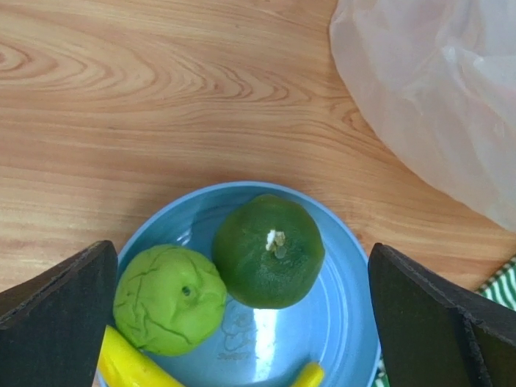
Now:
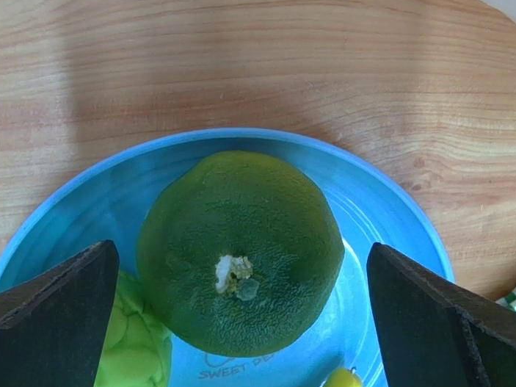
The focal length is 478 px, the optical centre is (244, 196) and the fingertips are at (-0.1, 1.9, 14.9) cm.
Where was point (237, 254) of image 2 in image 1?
[278, 230]
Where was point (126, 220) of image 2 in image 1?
[196, 236]
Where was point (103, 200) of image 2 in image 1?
[191, 218]
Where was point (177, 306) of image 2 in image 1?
[242, 256]
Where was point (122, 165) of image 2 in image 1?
[211, 194]
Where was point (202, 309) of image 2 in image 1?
[256, 259]
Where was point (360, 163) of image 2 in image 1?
[335, 217]
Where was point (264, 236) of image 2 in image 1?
[292, 225]
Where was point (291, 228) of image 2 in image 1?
[304, 225]
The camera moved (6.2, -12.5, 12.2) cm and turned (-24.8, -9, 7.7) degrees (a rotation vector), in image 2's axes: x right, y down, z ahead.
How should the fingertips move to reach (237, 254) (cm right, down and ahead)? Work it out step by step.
Same point in image 1: (278, 230)
Lens distortion: small
Corrected for the turn = (278, 230) rotated by (24.8, 9, -7.7) degrees = (351, 2)
Disparity in y = 2 − 254 = -252 px
Pixels from centre = 2 − 196 = -194 px
Depth = (focal length × move down − pixels from centre × move ahead) ÷ disparity = (478 × (-12.5) − (-194) × 12.2) ÷ (-252) = (-5975 − (-2366.8)) ÷ (-252) = -3608.2 ÷ (-252) = 14.3 cm
Right of the camera = (x − centre x) × depth ÷ focal length = (237 − 244) × 14.3 ÷ 478 = -0.2 cm
Down from the camera = (y − centre y) × depth ÷ focal length = (254 − 196) × 14.3 ÷ 478 = 1.7 cm
From the fingertips = (right, down, depth) − fingertips = (-0.2, 1.7, 14.3) − (-0.1, 1.9, 14.9) = (-0.1, -0.2, -0.6) cm
If I closed now, would that point be between the fingertips? yes
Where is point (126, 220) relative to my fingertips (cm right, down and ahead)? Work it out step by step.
Same point in image 1: (196, 236)
Lens distortion: small
Corrected for the turn = (196, 236) rotated by (24.8, 9, -7.7) degrees = (263, 24)
Disparity in y = 24 − 220 = -196 px
Pixels from centre = 24 − 196 = -172 px
Depth = (focal length × move down − pixels from centre × move ahead) ÷ disparity = (478 × (-12.5) − (-172) × 12.2) ÷ (-196) = (-5975 − (-2098.4)) ÷ (-196) = -3876.6 ÷ (-196) = 19.8 cm
Right of the camera = (x − centre x) × depth ÷ focal length = (126 − 244) × 19.8 ÷ 478 = -4.9 cm
Down from the camera = (y − centre y) × depth ÷ focal length = (220 − 196) × 19.8 ÷ 478 = 1.0 cm
From the fingertips = (right, down, depth) − fingertips = (-4.9, 1.0, 19.8) − (-0.1, 1.9, 14.9) = (-4.8, -0.9, 4.9) cm
If I closed now, would that point be between the fingertips? no
